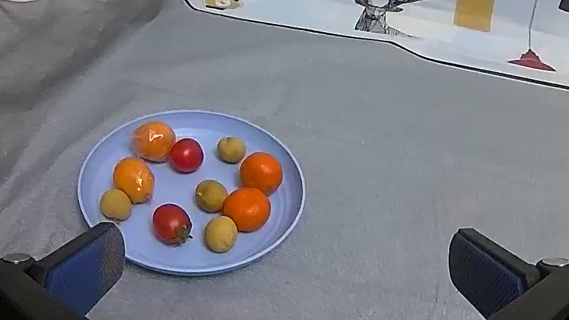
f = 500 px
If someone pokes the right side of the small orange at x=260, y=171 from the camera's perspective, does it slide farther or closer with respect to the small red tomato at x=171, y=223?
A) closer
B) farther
A
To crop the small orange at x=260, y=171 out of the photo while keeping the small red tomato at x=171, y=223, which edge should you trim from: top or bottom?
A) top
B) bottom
A
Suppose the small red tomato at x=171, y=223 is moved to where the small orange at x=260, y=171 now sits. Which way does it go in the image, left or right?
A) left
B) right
B
